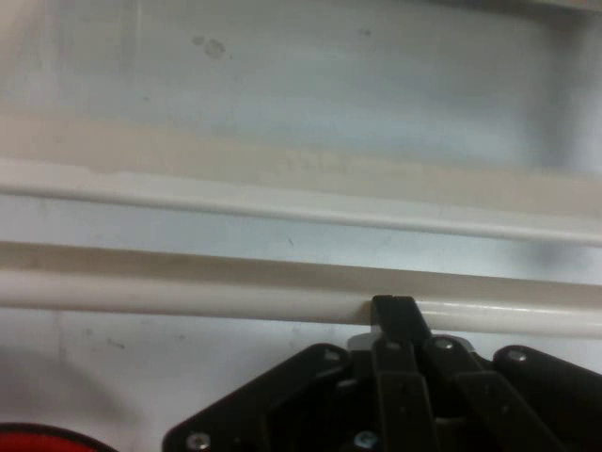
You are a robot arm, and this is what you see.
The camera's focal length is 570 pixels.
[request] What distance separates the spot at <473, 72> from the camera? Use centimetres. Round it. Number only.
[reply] 39
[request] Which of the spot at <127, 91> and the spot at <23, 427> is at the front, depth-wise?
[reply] spot at <23, 427>
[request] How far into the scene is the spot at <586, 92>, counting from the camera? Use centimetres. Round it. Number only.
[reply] 40
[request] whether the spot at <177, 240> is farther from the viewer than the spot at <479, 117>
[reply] Nope
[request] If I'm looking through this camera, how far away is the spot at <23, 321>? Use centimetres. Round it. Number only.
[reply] 29
